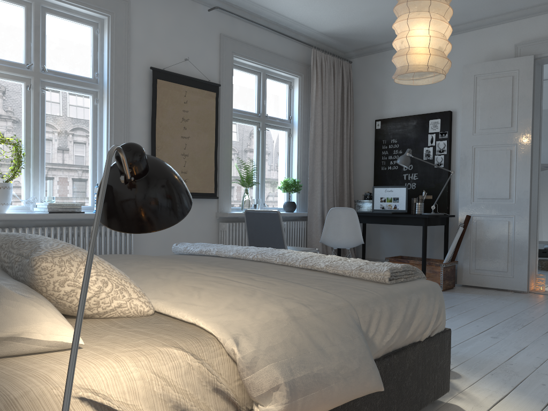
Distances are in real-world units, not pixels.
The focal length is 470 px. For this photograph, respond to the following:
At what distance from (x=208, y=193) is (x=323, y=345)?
345 centimetres

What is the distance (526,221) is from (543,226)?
2.22 meters

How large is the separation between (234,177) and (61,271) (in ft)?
13.0

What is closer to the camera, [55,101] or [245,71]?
[55,101]

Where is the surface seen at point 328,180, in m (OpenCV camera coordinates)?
(0.66, -0.40, 5.71)

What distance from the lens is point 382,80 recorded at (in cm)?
587

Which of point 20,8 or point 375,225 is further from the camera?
point 375,225

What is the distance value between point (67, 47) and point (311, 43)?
292 cm

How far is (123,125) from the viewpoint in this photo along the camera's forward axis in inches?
156

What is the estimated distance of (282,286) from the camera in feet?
5.22

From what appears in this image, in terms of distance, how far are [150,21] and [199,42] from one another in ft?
1.80

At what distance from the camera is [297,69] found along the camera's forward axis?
557 cm

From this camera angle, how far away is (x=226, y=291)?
1.45 m

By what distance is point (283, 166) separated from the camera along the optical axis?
5.65 m

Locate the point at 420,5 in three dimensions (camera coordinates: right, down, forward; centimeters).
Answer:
(81, -116, 263)

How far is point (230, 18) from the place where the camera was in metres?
4.83

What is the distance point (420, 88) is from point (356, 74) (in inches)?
37.0

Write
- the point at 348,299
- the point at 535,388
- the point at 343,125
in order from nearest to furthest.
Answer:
the point at 348,299
the point at 535,388
the point at 343,125

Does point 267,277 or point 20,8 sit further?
point 20,8

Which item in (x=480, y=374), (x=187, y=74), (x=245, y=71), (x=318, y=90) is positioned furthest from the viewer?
(x=318, y=90)

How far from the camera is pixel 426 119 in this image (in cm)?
542

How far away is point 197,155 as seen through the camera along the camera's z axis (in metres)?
4.52

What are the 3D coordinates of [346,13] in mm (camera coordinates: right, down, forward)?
(747, -2066, 4888)
